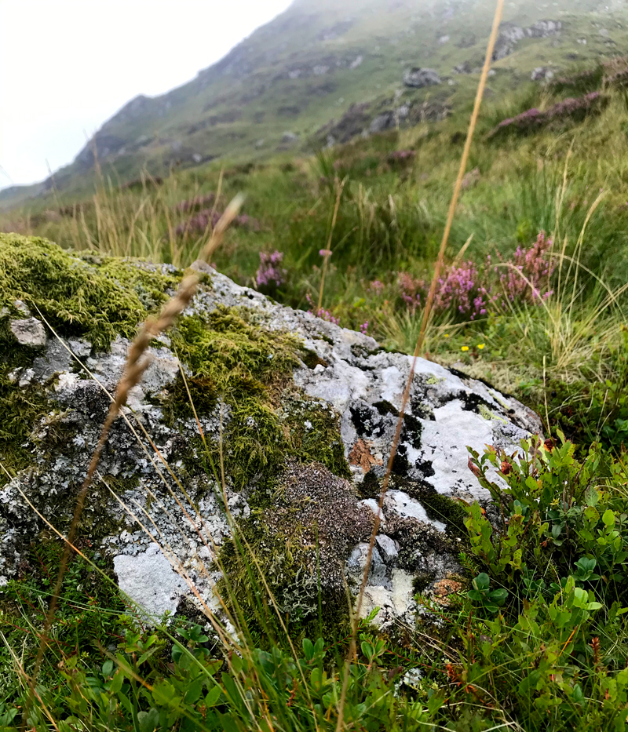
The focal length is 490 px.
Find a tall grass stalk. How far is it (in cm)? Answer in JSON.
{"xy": [118, 402], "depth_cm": 31.4}
